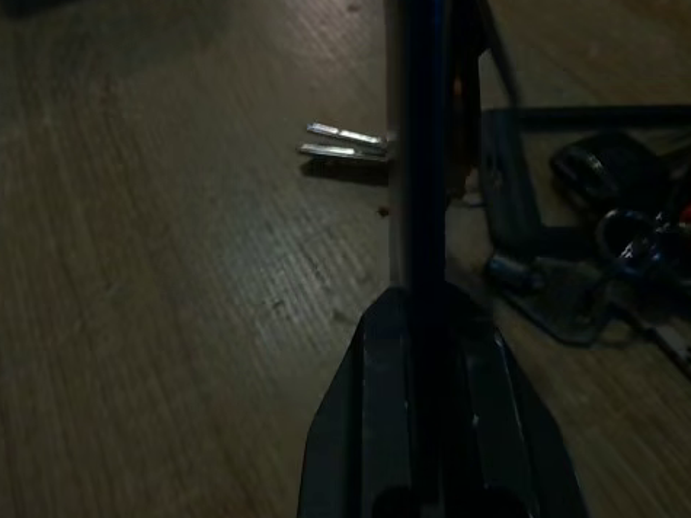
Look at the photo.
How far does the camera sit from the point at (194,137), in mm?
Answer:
It's roughly 230 millimeters from the lens.
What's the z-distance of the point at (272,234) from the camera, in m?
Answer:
About 0.200 meters from the camera.
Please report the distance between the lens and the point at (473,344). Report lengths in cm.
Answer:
Approximately 8.5 centimeters.
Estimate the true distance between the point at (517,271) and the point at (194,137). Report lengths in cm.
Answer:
roughly 13.5 centimeters
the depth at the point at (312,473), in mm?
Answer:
Close to 70 millimeters.
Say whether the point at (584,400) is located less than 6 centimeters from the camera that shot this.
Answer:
No
